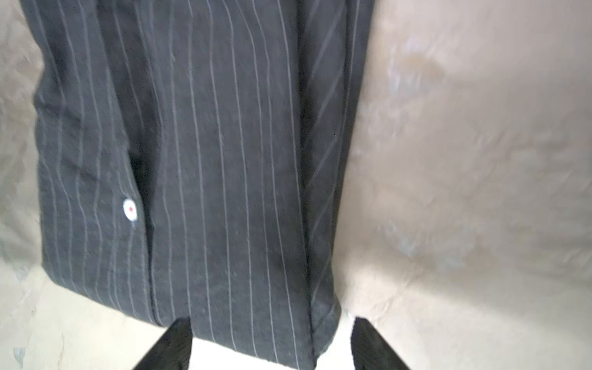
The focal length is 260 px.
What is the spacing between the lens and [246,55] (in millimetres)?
126

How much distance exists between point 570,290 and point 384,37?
0.462ft

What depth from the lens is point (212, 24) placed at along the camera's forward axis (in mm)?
129

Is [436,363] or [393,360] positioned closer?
[393,360]

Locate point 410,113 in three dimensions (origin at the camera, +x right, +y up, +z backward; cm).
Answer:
(5.9, 3.5, -14.4)

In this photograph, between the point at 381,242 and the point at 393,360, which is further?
the point at 381,242

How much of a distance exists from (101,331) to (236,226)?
0.159 meters

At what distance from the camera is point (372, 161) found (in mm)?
147

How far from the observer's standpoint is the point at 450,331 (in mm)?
137

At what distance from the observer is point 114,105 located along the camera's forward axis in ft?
0.454

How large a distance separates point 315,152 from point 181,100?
74 mm

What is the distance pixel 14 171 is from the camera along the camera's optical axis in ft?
0.711

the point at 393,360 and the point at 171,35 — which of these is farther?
the point at 171,35

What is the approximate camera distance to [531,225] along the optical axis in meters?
0.131

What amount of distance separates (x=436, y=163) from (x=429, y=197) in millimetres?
17

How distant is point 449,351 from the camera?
13.6cm

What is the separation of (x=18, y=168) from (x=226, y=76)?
0.238m

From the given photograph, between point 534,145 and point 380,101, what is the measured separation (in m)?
0.071

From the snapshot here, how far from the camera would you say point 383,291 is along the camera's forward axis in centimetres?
14.4

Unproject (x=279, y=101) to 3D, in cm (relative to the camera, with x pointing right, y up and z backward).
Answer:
(-0.8, 3.7, -12.4)

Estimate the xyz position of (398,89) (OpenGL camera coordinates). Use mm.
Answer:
(53, 47, -145)
